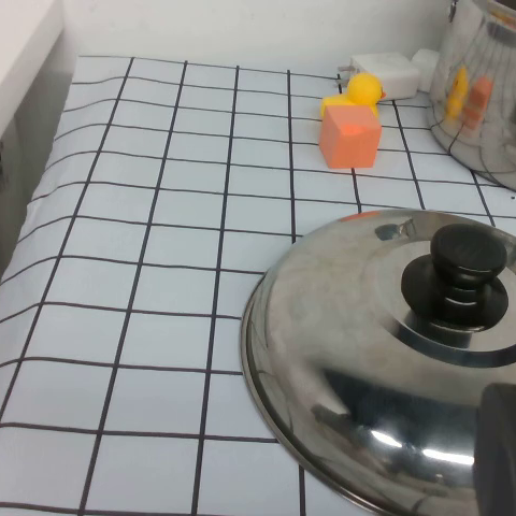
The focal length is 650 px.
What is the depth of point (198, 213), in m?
0.440
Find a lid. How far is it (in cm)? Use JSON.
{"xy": [380, 330], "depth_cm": 31.0}
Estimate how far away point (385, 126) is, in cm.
56.4
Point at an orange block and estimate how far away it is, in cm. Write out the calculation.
Location: (350, 129)
Edge pixels: (350, 105), (350, 167)
Apparent size = 167 - 105 = 62 px
Physical size ~ 4.8 cm
Distance from the camera = focal length * physical size / apparent size = 650 * 4.8 / 62 = 50.3 cm
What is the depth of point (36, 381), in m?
0.321
